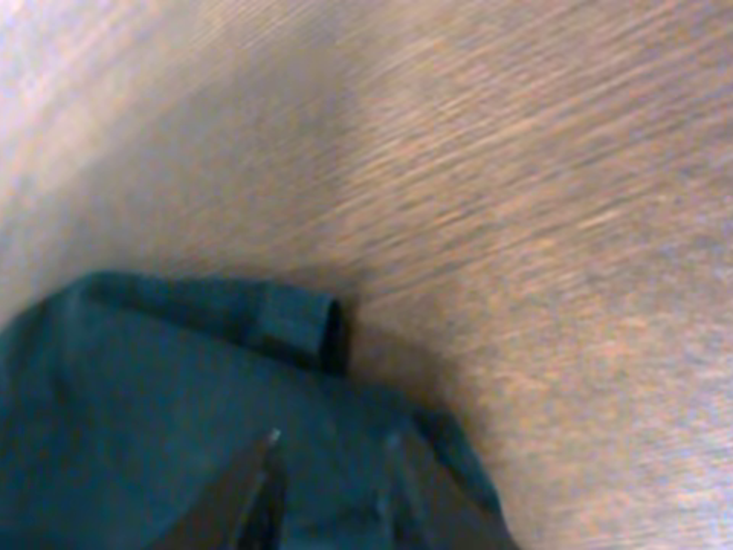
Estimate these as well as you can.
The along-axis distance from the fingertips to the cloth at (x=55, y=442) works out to 8.3cm.
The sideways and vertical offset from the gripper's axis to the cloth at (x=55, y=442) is 11.4cm to the left and 7.6cm down.
